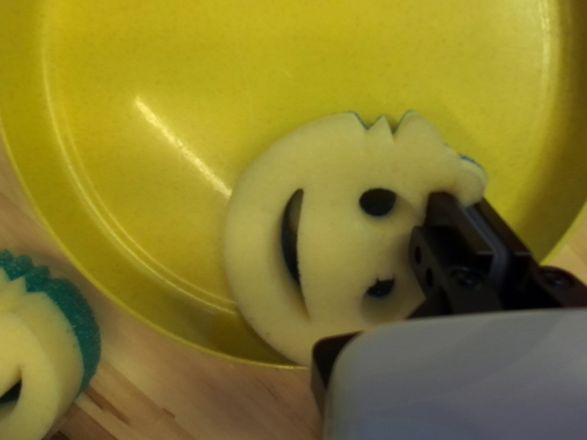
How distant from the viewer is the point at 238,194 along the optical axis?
0.569 ft

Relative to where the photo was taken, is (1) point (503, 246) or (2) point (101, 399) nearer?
(1) point (503, 246)

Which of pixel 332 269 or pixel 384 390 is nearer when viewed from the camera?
pixel 384 390

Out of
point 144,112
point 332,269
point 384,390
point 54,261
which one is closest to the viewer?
point 384,390

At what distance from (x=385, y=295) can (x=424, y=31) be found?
0.359 ft

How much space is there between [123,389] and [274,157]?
16.1 centimetres

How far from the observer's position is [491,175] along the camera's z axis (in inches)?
7.54

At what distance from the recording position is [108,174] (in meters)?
0.20

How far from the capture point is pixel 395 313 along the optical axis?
17.1cm

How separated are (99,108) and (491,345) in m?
0.19

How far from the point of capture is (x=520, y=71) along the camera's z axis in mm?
182

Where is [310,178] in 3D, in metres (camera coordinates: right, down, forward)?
(0.006, -0.016, 0.164)

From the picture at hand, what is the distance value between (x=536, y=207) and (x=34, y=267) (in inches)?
9.45

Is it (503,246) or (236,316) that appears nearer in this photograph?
(503,246)

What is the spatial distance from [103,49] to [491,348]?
7.60 inches

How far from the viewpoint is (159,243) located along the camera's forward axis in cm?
20.9

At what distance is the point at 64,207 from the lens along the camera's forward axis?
0.20m

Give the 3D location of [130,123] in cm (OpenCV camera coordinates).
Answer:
(-7.5, -4.4, 19.8)

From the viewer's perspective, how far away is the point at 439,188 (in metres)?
0.15

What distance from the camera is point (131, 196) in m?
0.20

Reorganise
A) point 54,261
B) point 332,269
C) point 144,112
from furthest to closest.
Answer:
point 54,261
point 144,112
point 332,269

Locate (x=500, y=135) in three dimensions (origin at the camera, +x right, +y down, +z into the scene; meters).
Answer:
(0.088, -0.036, 0.188)

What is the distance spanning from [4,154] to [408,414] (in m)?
0.22
